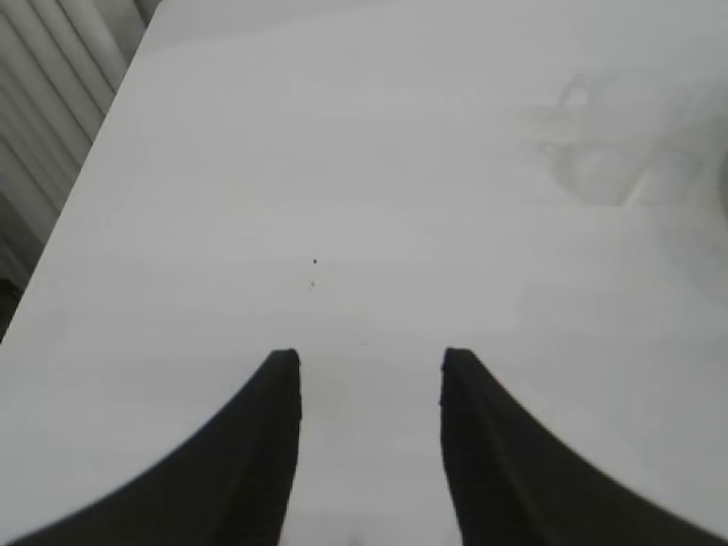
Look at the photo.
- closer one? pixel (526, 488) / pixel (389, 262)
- pixel (526, 488)
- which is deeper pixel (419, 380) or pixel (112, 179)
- pixel (112, 179)
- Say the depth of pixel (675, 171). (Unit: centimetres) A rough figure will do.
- approximately 47 centimetres
